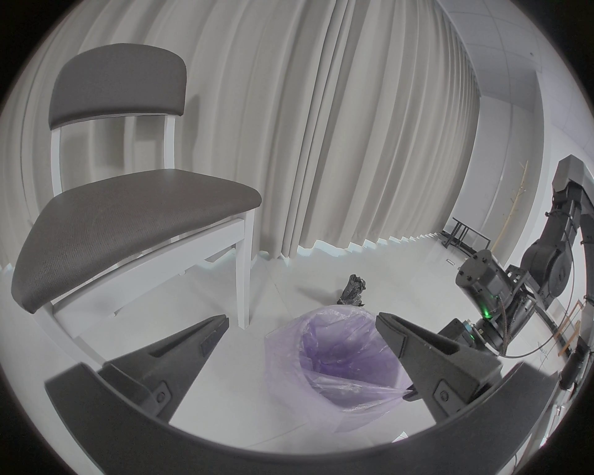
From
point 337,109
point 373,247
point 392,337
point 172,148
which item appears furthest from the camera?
point 373,247

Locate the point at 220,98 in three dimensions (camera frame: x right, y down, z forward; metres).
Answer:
(-0.252, -0.460, 0.388)

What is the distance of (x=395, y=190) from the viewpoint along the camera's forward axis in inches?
40.16

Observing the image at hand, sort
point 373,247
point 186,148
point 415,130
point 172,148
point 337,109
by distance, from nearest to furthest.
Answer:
point 172,148, point 186,148, point 337,109, point 415,130, point 373,247

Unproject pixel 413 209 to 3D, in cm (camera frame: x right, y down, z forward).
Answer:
(114.1, -28.3, 133.5)

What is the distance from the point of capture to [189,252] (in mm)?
199

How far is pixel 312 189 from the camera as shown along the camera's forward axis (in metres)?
0.810

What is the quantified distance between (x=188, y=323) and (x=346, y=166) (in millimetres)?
1002

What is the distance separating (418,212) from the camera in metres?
1.425

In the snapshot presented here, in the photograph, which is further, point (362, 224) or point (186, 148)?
point (362, 224)

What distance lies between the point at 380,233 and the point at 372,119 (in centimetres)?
83.4

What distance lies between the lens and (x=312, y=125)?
54.7 cm

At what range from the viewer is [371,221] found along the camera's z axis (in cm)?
103.6

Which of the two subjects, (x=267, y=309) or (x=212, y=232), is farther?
(x=267, y=309)

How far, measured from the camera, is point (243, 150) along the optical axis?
1.867 ft

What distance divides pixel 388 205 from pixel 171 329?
54.84 inches

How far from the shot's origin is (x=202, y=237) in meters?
0.212

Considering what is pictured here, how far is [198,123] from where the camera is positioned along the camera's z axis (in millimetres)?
423

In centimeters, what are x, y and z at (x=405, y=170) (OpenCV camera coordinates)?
(80.2, -50.1, 98.3)

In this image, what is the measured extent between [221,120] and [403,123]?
40.03 inches

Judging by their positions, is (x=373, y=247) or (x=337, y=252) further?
(x=373, y=247)

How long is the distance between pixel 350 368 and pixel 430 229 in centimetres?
234.3

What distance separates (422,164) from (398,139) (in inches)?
21.89
